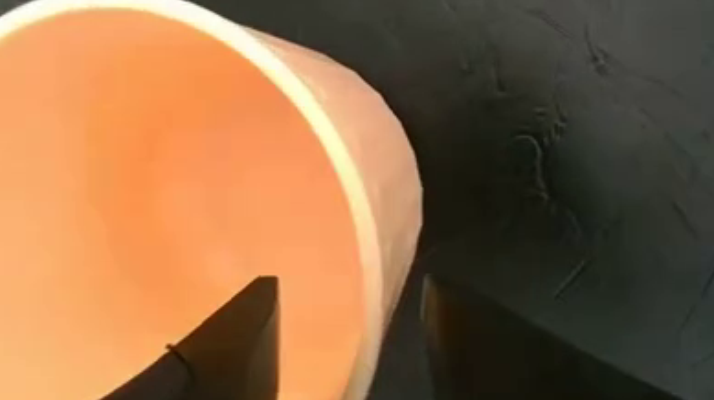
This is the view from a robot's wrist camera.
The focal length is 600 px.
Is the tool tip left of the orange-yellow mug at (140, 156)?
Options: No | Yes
No
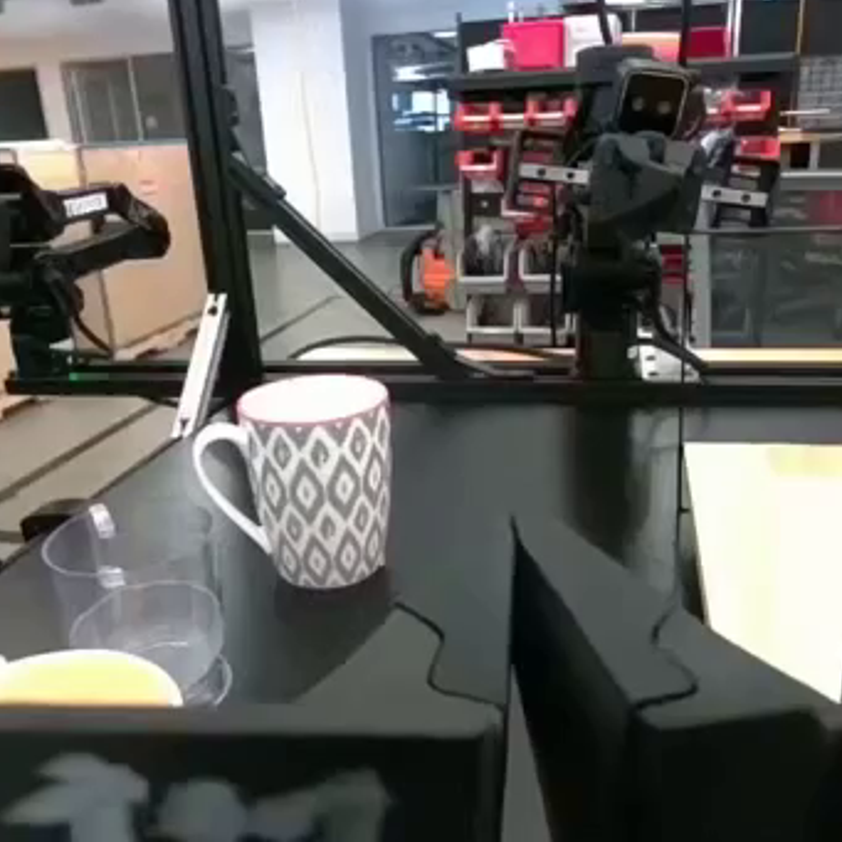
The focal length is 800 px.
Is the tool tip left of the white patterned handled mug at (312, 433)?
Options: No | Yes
No
